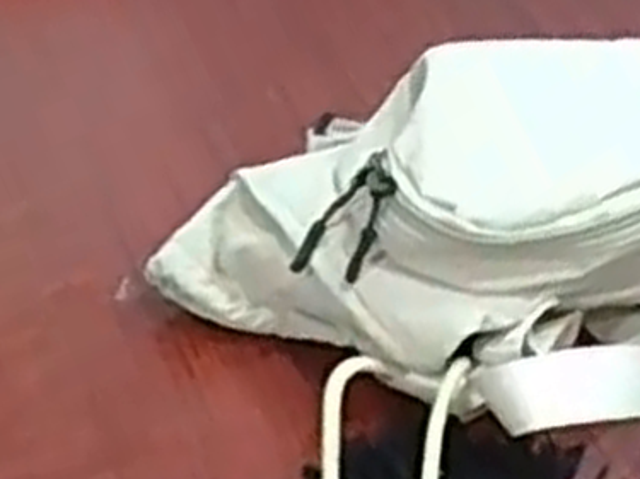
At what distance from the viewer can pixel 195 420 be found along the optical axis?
517mm

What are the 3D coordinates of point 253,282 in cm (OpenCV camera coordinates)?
(-2.5, 1.6, 53.6)

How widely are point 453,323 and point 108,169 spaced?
0.542 metres

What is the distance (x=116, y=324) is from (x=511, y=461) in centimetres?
16.6

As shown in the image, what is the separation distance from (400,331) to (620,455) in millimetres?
95

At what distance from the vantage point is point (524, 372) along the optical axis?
45.9 centimetres

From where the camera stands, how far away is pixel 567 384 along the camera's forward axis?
45.7 cm

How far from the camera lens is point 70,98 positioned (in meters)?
0.950

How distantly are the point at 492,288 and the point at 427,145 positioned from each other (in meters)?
0.060

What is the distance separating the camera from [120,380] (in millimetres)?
531

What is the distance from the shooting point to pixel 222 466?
49.9 centimetres

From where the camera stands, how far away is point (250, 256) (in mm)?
537

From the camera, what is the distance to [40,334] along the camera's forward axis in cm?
54.6

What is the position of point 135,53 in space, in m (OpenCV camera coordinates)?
(-0.119, -0.122, 0.912)

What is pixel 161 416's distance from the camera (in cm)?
51.6

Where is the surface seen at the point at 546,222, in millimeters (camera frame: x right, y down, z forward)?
(79, -6, 471)
